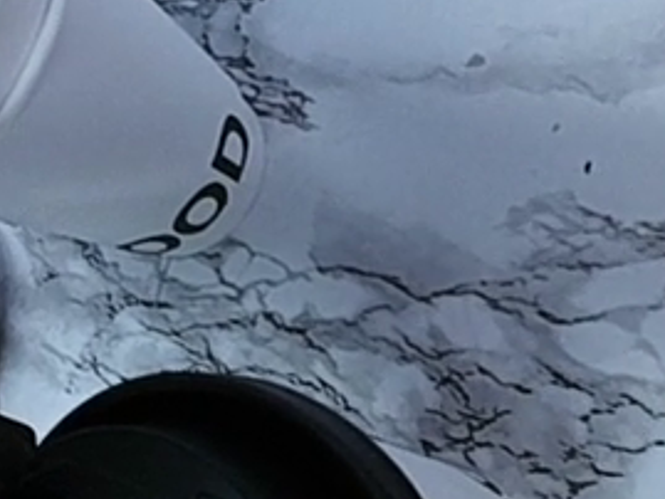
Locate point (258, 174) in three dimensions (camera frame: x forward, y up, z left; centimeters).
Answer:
(26.6, 2.3, 2.3)

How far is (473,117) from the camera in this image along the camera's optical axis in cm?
24.3

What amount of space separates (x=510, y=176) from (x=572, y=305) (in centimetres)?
4.1

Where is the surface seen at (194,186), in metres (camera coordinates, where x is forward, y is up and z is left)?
(0.239, 0.018, 0.039)

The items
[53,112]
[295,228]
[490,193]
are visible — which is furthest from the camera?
[295,228]

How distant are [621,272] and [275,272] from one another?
4.07 inches

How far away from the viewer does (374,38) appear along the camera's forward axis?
0.869 ft

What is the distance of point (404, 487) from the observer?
0.351 ft

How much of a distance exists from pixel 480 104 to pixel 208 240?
0.308 feet

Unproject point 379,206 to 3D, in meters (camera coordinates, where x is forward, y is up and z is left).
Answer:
(0.249, 0.013, -0.014)

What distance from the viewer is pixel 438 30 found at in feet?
0.838

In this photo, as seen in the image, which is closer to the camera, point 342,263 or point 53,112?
point 53,112

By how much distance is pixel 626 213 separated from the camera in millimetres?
216

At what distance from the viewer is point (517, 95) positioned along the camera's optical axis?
0.782ft

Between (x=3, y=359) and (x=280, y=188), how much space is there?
12.9cm

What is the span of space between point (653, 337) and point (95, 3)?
0.520 ft

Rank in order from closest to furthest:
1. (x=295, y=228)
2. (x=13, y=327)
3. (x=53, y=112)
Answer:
(x=53, y=112), (x=295, y=228), (x=13, y=327)

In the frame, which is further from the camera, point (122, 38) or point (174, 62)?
point (174, 62)

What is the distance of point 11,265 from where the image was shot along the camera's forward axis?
12.35 inches

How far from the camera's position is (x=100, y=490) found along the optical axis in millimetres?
115

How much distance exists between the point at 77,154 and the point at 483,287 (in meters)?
0.112

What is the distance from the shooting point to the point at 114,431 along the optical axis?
0.379 ft
